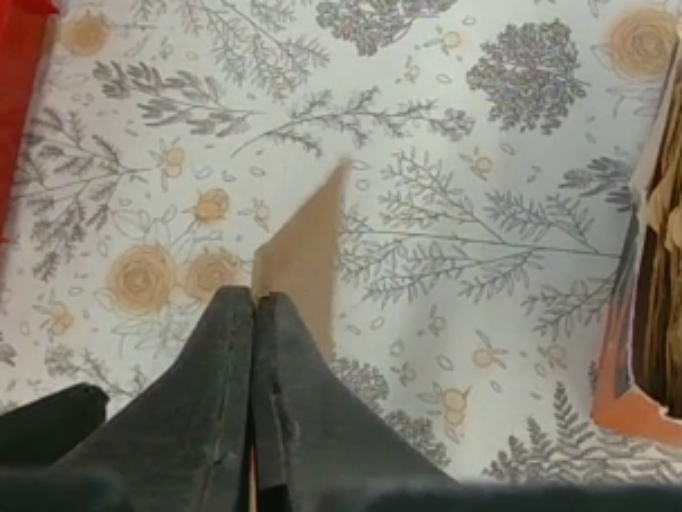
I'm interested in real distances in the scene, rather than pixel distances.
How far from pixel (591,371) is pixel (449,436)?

7.1 centimetres

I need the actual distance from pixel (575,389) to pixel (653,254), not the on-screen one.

11.1 centimetres

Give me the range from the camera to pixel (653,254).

36.6 centimetres

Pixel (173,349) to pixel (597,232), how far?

22.1 centimetres

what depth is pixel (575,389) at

45.8 centimetres

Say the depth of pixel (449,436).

46.6 centimetres

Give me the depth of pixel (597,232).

47.3 centimetres

